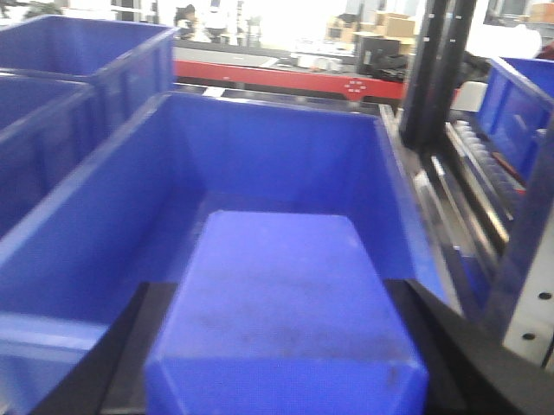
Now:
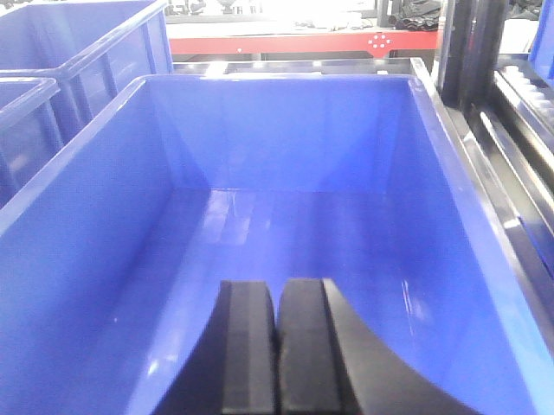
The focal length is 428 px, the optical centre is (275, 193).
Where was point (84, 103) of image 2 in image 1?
[106, 106]
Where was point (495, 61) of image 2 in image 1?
[447, 115]
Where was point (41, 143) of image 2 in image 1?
[72, 136]
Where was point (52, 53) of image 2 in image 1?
[66, 59]
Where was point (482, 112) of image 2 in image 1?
[433, 155]
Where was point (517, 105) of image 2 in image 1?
[461, 153]
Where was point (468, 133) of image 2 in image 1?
[420, 170]
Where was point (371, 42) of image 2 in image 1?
[348, 86]
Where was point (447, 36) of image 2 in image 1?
[410, 90]
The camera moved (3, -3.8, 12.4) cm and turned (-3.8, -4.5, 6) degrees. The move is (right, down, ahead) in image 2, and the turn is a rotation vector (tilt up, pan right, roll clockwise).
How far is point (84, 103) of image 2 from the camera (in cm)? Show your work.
Same point in image 1: (106, 106)
Lens distortion: small
Corrected for the turn = (106, 106) rotated by (3.8, 4.5, -6) degrees = (132, 95)
Parallax in x = 132 - 84 = 48 px
Pixels from centre = 132 - 275 = -143 px
Depth = (focal length × move right - pixels from centre × move ahead) / parallax = (428 × 3 - (-143) × 12.4) / 48 = (1284 - (-1773.2)) / 48 = 3057.2 / 48 = 63.7 cm
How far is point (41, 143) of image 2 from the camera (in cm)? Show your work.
Same point in image 1: (72, 136)
Lens distortion: small
Corrected for the turn = (72, 136) rotated by (3.8, 4.5, -6) degrees = (104, 129)
Parallax in x = 104 - 41 = 63 px
Pixels from centre = 104 - 275 = -171 px
Depth = (focal length × move right - pixels from centre × move ahead) / parallax = (428 × 3 - (-171) × 12.4) / 63 = (1284 - (-2120.4)) / 63 = 3404.4 / 63 = 54.0 cm
